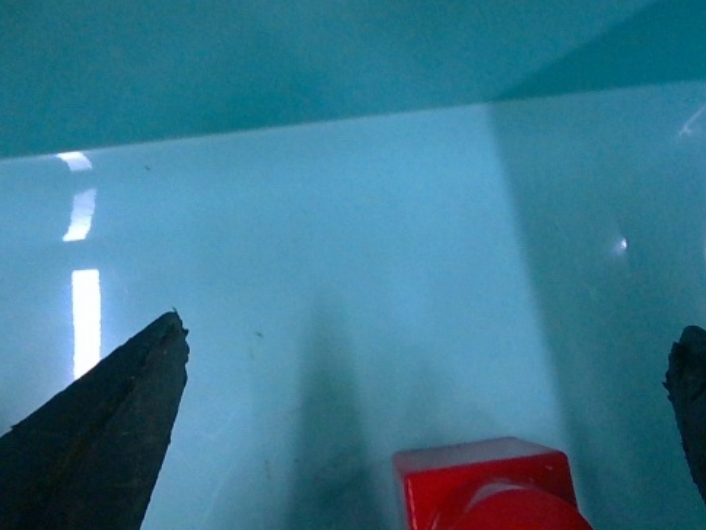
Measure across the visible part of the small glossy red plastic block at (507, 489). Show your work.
Actual size ≈ 3.1 cm
Edges: (401, 489), (572, 489)
Size in pixels = 572 − 401 = 171 px
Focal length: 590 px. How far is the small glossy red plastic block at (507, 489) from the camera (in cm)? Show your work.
Depth = focal length × actual size ÷ size in pixels = 590 × 3.1 ÷ 171 = 10.7 cm
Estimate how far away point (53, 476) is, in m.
0.065
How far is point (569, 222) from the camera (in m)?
0.161
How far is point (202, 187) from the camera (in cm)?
16.0
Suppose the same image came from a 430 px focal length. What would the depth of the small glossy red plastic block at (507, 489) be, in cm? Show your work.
Depth = focal length × actual size ÷ size in pixels = 430 × 3.1 ÷ 171 = 7.8 cm
